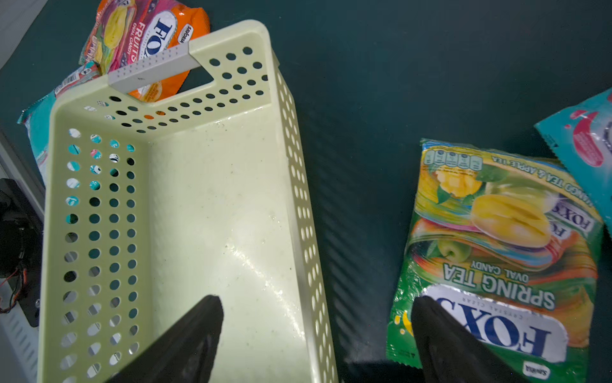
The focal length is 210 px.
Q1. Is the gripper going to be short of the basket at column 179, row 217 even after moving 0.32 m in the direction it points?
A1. no

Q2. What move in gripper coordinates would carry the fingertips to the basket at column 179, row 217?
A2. left 15.6 cm, down 5.2 cm, forward 14.2 cm

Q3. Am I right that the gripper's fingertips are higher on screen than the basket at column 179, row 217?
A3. no

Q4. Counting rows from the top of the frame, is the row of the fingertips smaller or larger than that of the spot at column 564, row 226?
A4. larger

